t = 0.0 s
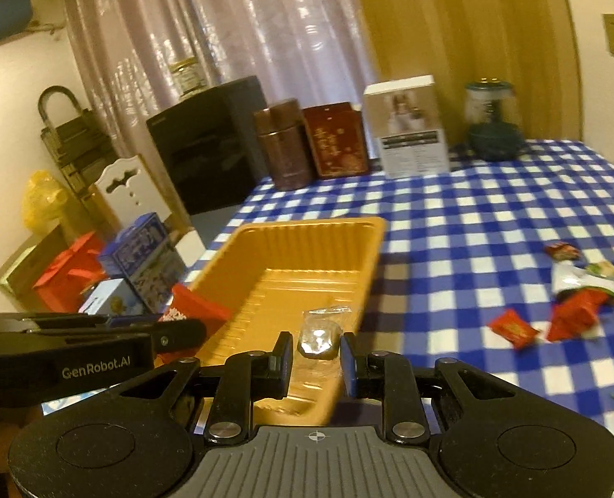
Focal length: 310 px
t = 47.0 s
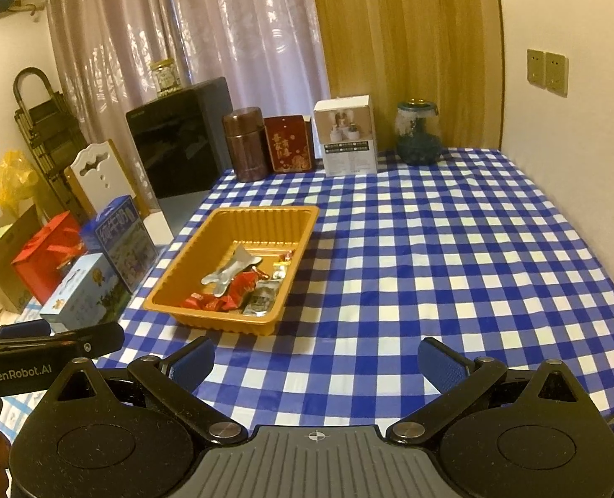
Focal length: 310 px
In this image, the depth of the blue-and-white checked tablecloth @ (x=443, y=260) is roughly 48 cm.
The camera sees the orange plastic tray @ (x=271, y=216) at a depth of 58 cm.
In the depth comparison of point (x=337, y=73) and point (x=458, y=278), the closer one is point (x=458, y=278).
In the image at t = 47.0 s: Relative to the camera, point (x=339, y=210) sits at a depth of 66 cm.
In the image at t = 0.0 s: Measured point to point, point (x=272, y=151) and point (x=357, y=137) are 19 cm apart.
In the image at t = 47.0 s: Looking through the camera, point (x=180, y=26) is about 135 cm away.
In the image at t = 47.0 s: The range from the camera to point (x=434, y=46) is 66 cm.
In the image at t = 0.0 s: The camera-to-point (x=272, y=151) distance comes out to 67 cm.
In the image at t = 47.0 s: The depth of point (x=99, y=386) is 6 cm.
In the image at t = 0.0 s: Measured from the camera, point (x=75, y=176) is 162 cm away.
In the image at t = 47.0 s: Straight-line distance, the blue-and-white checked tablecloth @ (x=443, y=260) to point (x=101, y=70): 224 cm.
